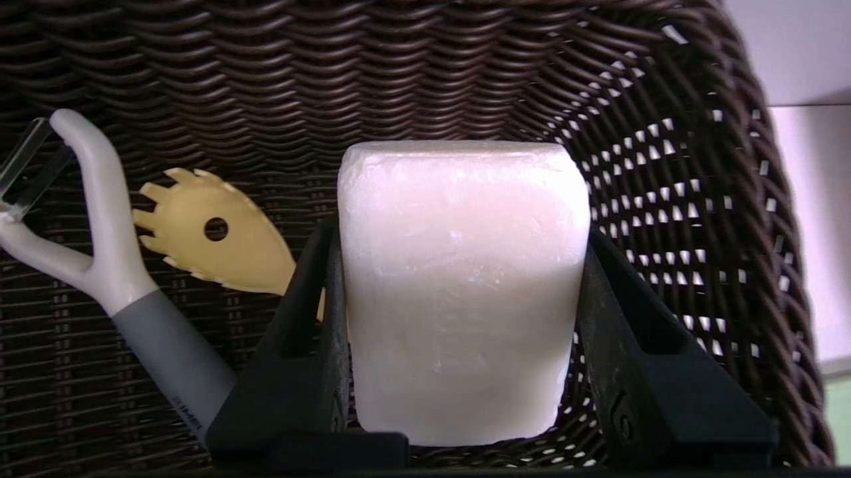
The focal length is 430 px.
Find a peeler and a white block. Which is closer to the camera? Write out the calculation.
Peeler: pixel (190, 372), depth ≈ 14.0 cm
White block: pixel (465, 218), depth ≈ 10.6 cm
Compare the depths: 10.6 < 14.0
Answer: white block
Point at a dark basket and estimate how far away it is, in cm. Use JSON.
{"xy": [235, 88], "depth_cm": 13.9}
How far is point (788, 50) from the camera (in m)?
0.21
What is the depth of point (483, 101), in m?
0.18
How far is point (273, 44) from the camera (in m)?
0.12
